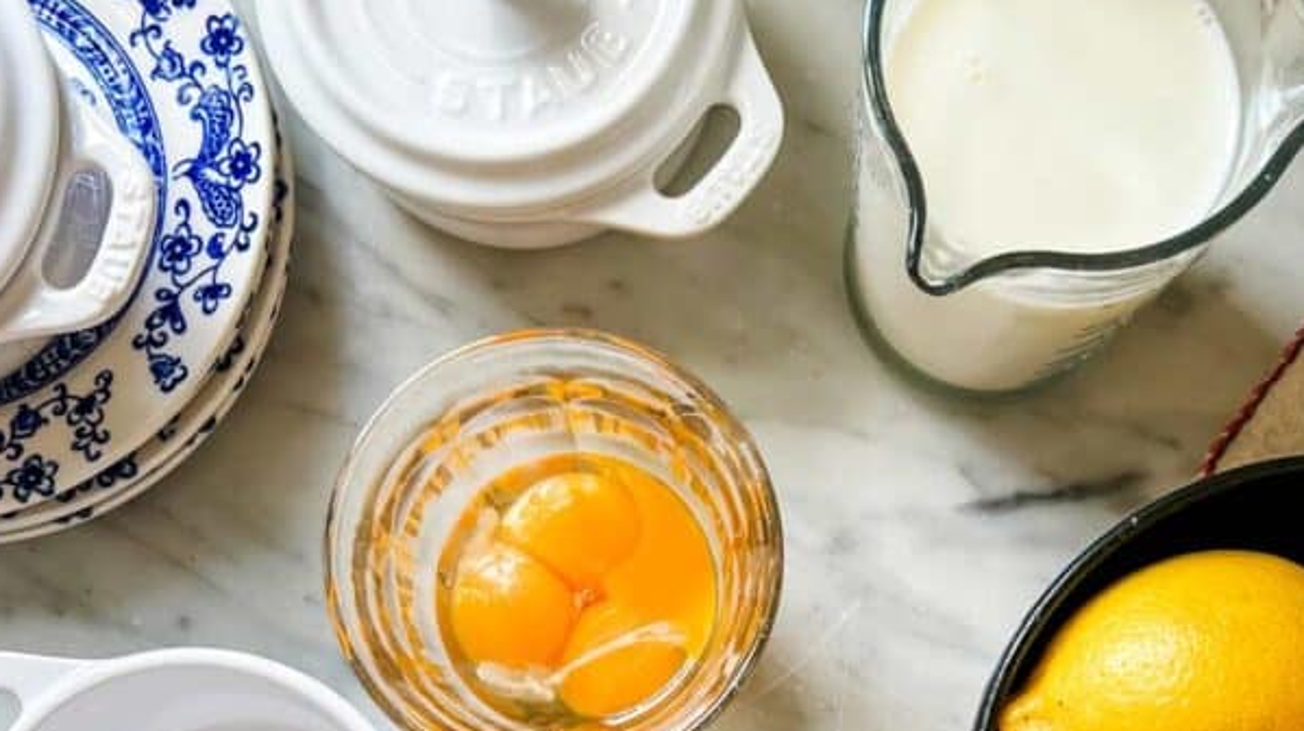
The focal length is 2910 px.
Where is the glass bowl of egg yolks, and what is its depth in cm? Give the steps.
Position in the image: (554, 553)
Edge pixels: (340, 634), (767, 477)
Size in pixels = √((767 − 340)² + (634 − 477)²) = 455 px
Actual size ≈ 9.3 cm
Distance = focal length × actual size ÷ size in pixels = 2910 × 9.3 ÷ 455 = 59.5 cm
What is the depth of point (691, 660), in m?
0.591
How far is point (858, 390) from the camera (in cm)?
64.1
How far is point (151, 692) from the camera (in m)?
0.619
